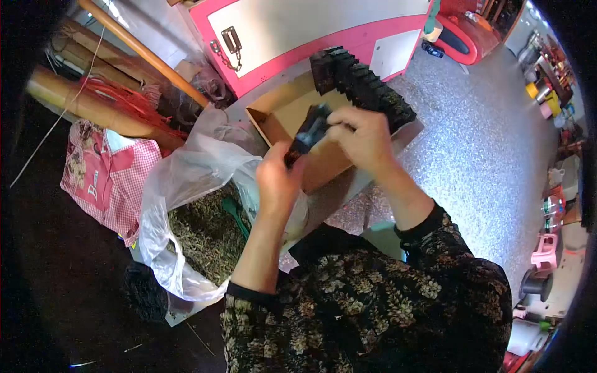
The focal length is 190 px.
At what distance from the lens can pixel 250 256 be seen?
0.868 ft

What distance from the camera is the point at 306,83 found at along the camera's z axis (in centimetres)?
48.9

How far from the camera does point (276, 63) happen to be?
53.4 cm

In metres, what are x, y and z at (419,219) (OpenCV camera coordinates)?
(0.189, 0.057, 0.267)

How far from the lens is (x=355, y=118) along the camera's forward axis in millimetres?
225

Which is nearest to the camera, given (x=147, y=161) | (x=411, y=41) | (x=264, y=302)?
(x=264, y=302)

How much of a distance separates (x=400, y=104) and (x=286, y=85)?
0.298 meters

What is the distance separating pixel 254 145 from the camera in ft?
1.419

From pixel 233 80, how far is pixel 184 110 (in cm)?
42.6

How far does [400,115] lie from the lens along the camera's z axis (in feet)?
1.246

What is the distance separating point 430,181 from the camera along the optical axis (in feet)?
3.306

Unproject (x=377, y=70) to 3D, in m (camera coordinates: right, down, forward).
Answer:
(0.445, -0.688, 0.941)

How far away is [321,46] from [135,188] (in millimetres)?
820

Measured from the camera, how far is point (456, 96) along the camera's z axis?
1.194m

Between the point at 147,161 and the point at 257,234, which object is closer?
the point at 257,234

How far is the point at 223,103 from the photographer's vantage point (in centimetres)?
80.4

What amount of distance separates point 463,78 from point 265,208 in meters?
2.374

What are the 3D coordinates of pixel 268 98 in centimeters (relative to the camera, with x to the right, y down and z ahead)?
(-9.4, -22.9, 46.5)

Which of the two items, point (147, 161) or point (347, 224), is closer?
point (147, 161)

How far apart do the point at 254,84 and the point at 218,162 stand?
342 mm

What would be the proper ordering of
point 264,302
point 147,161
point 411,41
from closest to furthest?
point 264,302 → point 147,161 → point 411,41

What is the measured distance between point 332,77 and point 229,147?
1.125ft

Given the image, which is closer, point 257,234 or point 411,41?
point 257,234
